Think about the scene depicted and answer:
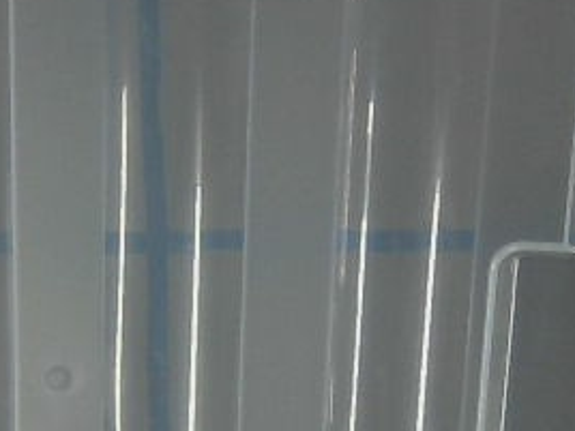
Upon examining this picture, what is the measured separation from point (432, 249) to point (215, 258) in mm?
98

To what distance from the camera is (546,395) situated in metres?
0.455

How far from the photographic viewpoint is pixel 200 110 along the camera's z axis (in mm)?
442

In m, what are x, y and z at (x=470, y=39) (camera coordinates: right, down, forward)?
(0.080, -0.077, 0.439)

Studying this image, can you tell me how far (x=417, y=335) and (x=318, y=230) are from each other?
6.7cm

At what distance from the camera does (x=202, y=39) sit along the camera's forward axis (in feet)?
1.437

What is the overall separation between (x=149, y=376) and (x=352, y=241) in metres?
0.113

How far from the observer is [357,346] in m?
0.457

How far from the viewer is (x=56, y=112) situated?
441mm

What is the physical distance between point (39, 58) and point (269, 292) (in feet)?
0.469

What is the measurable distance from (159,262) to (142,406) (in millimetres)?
68

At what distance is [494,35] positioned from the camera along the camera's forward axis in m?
0.439

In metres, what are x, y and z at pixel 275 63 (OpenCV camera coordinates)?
(-0.005, -0.066, 0.440)

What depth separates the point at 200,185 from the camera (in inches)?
17.57

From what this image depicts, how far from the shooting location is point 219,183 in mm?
446

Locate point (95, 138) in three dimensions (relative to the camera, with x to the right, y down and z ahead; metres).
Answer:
(-0.084, -0.034, 0.443)

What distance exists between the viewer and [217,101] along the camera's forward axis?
0.442m
